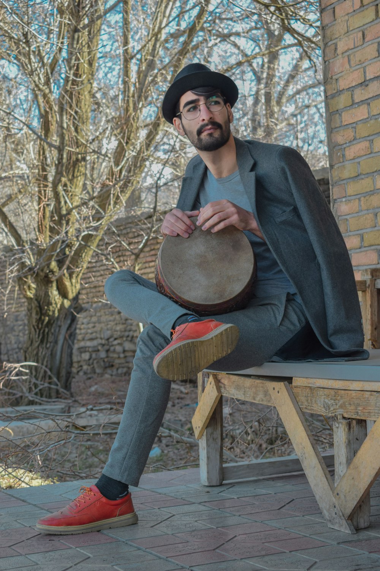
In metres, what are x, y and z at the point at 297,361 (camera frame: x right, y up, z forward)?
(0.41, -0.29, 2.30)

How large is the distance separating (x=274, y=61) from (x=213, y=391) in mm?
10001

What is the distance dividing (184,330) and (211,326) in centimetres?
9

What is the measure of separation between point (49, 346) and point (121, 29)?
432 centimetres

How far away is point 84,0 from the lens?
678cm

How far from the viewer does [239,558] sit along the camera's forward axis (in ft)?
5.94

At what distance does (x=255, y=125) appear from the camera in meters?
10.9

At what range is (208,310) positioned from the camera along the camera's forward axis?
2295 millimetres

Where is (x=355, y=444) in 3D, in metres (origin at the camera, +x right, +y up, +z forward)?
(0.58, -0.55, 2.11)

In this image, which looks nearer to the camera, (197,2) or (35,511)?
(35,511)

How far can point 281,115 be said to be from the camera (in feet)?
41.5

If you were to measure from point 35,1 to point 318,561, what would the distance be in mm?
6508

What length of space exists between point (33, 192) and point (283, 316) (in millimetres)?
6425

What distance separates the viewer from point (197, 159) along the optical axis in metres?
2.82

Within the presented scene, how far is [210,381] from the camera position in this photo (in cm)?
284

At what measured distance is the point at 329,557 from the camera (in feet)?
5.84

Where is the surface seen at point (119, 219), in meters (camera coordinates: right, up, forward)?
(-1.26, 1.17, 10.78)

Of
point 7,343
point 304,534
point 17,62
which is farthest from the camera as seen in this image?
point 7,343

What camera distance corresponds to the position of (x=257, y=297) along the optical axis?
8.18 ft

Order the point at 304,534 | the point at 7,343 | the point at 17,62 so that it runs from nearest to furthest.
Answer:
1. the point at 304,534
2. the point at 17,62
3. the point at 7,343

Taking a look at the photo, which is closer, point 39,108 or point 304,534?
point 304,534

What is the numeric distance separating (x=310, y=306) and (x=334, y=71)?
198cm

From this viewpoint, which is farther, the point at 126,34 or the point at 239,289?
the point at 126,34
